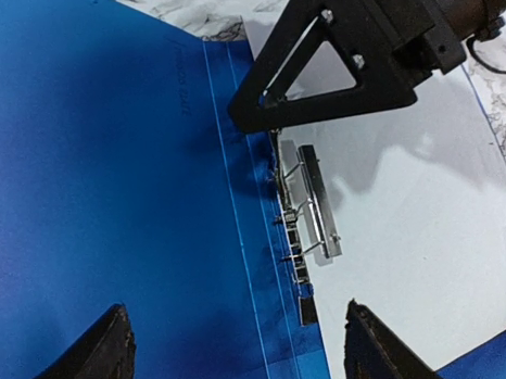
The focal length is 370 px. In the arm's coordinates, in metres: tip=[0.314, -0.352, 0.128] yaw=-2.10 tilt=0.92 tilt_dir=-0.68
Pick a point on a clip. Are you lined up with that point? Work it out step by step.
Clip: at (312, 206)
Spot straight below the gripper: (200, 318)
Offset right in the image ≈ 0.060 m
Offset up in the image ≈ 0.063 m
Image right, in the arm's axes = (cos(yaw), sin(yaw)) = (cos(-2.10), sin(-2.10)) = (-0.505, -0.863)
Image up, in the arm's axes = (-sin(yaw), cos(yaw)) = (0.863, -0.505)
Move = offset right · image right + offset up · image up = 0.060 · (-0.505, -0.863) + 0.063 · (0.863, -0.505) = (0.024, -0.084) m
Goal = tip + move = (0.314, -0.352) + (0.024, -0.084) = (0.338, -0.436) m
Distance to move = √(0.024² + (-0.084)²) = 0.087 m
Lined up (within 0.02 m)? 0.087 ≥ 0.02, so no
